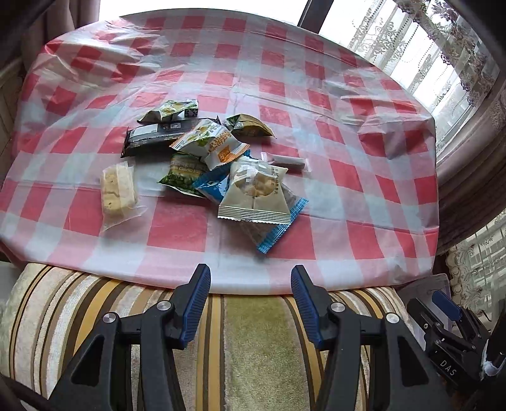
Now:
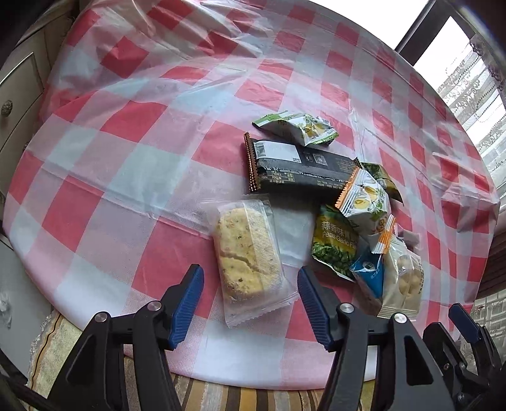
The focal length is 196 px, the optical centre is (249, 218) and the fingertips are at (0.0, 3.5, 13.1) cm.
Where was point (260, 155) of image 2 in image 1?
[130, 136]
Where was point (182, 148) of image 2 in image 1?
[93, 148]
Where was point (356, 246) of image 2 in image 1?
[202, 172]
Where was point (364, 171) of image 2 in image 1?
[207, 120]
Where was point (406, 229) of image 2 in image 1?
[281, 155]
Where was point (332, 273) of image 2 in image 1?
[182, 194]
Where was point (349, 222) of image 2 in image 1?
[192, 156]
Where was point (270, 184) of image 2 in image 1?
[131, 149]
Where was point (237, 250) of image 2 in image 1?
[110, 188]
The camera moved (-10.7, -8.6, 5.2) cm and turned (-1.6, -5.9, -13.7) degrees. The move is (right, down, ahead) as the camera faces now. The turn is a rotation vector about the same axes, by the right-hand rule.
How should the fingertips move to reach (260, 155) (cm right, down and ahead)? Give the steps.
In image 1: (130, 136)
Lens distortion: too large to triangulate
Depth by eye ≈ 15.1 cm
Right of the camera ≈ 0.8 cm
Down from the camera ≈ -5.1 cm
Offset = (right, down, depth) - fingertips = (0.8, -5.1, 15.1) - (0.0, 3.5, 13.1) = (0.8, -8.6, 2.0) cm
If I closed now, would that point be between the fingertips? no
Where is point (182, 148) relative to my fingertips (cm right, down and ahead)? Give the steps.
In image 1: (93, 148)
Lens distortion: too large to triangulate
Depth by eye ≈ 15.6 cm
Right of the camera ≈ -5.9 cm
Down from the camera ≈ -6.2 cm
Offset = (right, down, depth) - fingertips = (-5.9, -6.2, 15.6) - (0.0, 3.5, 13.1) = (-5.9, -9.7, 2.5) cm
If I closed now, would that point be between the fingertips? no
